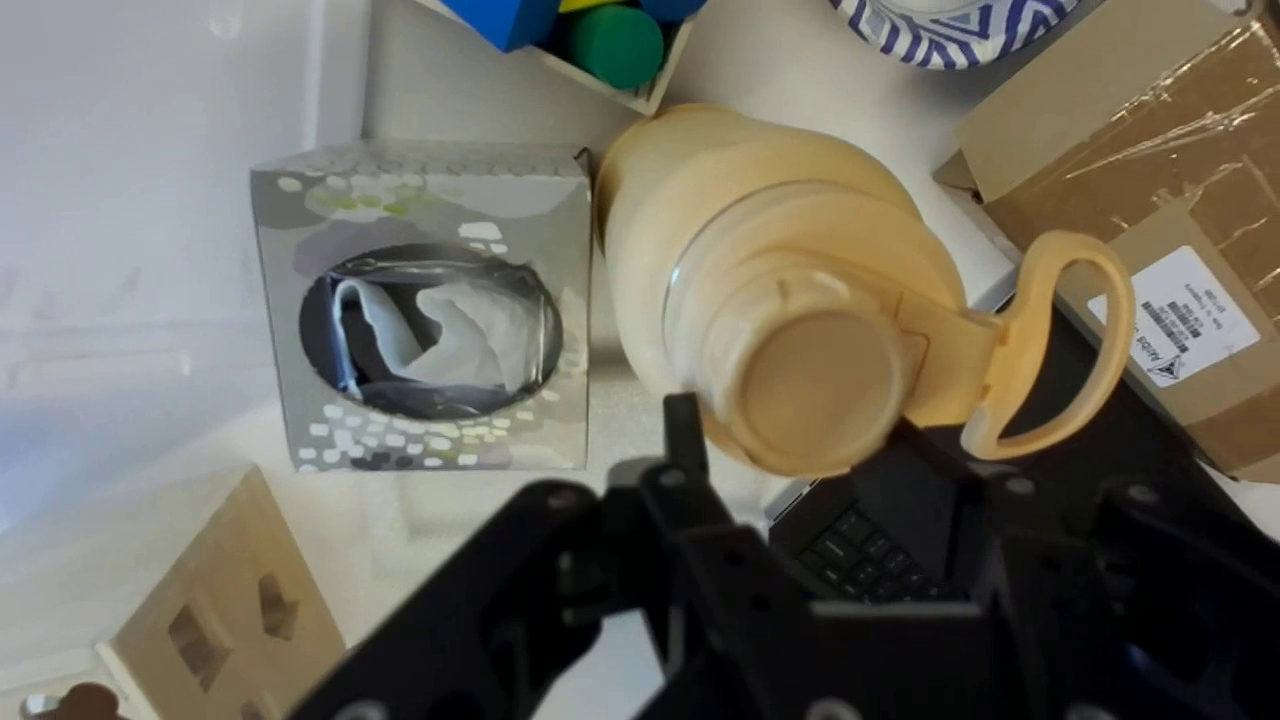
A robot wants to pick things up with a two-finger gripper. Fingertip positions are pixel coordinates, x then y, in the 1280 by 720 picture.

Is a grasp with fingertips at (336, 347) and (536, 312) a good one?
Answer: No

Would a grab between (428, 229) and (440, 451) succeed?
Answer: Yes

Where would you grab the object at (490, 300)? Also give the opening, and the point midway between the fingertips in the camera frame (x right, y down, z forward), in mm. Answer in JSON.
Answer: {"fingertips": [[387, 207], [461, 437]], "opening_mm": 87, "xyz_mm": [-75, -11, 253]}

